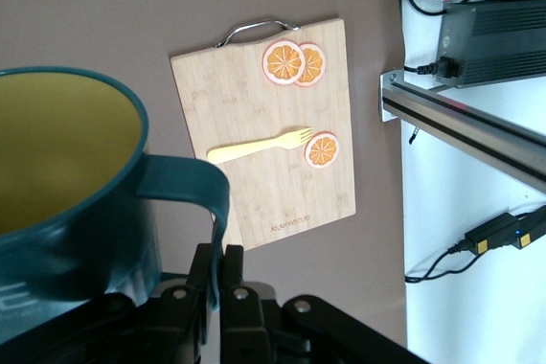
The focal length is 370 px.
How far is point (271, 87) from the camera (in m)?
0.51
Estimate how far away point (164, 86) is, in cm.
48.7
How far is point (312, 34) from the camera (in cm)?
49.6
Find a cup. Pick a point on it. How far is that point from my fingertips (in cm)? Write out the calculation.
Where the fingertips would meet: at (219, 280), depth ≈ 16.4 cm
Cup: at (38, 193), depth ≈ 16.3 cm
Ahead = object depth − fingertip depth = 16.3 − 16.4 = -0.1 cm
Right of the fingertips ≈ -8.0 cm
Down from the fingertips ≈ -3.8 cm
Distance = √(ahead² + right² + down²) = √((-0.1)² + (-8.0)² + (-3.8)²) = 8.9 cm
